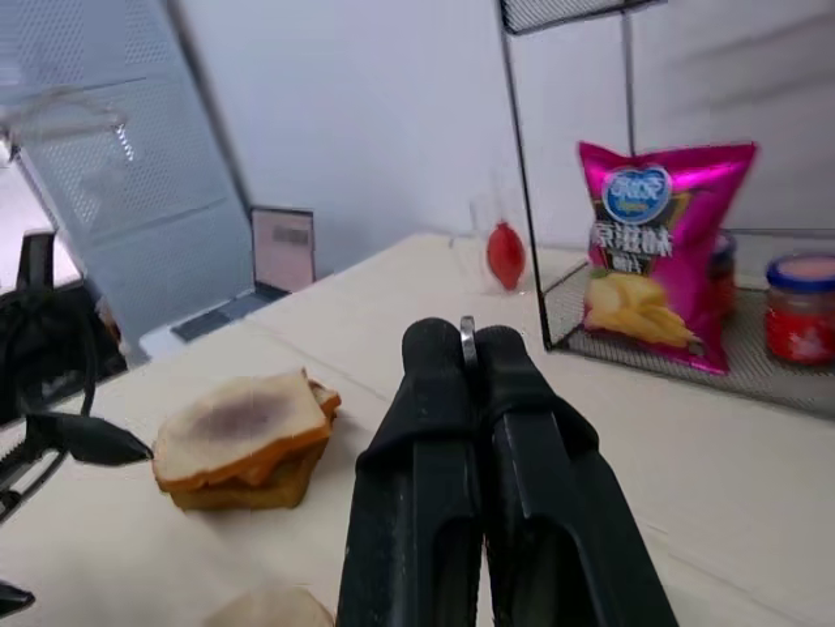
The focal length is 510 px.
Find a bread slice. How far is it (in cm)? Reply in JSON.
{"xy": [253, 423], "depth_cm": 41.9}
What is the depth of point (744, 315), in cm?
49.6
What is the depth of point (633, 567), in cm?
5.7
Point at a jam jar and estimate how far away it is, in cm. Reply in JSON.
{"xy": [801, 280], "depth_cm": 38.6}
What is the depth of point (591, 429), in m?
0.071
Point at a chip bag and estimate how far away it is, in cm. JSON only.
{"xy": [662, 203], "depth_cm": 40.4}
